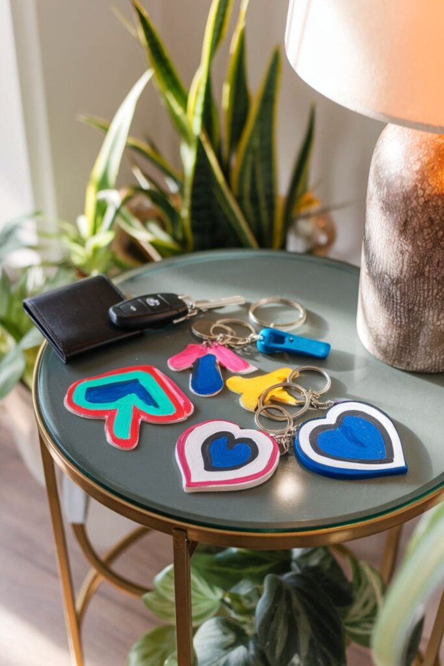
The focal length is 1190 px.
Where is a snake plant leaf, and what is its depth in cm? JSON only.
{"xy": [259, 159], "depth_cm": 108.3}
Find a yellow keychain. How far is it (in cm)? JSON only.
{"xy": [259, 387], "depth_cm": 81.3}
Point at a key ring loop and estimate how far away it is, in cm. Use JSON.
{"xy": [277, 302], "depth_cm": 90.4}
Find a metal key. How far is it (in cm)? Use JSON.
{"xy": [164, 309], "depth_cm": 86.0}
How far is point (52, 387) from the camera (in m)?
0.814
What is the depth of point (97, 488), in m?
0.747
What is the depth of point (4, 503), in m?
1.216
